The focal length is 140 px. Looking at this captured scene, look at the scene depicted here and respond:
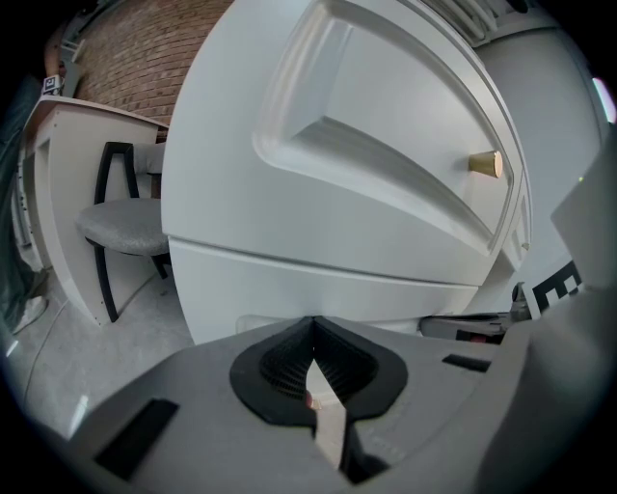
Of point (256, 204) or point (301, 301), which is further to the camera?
point (301, 301)

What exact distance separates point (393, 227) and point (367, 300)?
5.7 cm

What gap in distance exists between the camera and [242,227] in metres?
0.07

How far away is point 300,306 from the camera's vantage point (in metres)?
0.09

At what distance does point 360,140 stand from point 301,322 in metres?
0.12

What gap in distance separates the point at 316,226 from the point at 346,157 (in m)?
0.04

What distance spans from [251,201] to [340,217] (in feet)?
0.15

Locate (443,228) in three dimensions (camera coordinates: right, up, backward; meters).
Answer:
(0.105, 0.013, -0.089)

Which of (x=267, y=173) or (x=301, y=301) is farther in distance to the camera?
(x=301, y=301)

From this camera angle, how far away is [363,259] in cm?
8.6

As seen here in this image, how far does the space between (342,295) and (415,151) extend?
0.329 ft

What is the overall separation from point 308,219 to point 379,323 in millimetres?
132

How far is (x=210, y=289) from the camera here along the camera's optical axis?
0.08m

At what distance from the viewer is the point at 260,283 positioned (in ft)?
0.27

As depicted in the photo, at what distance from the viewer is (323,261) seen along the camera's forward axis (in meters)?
0.08

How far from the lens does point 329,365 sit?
0.08 m

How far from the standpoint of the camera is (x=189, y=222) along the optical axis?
6.2 centimetres

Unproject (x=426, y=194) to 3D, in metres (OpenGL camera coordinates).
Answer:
(0.078, 0.034, -0.079)

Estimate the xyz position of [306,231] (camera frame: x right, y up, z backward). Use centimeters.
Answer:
(-0.2, 0.7, -7.3)

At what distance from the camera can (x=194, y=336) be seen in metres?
0.10

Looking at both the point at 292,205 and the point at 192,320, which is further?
the point at 192,320
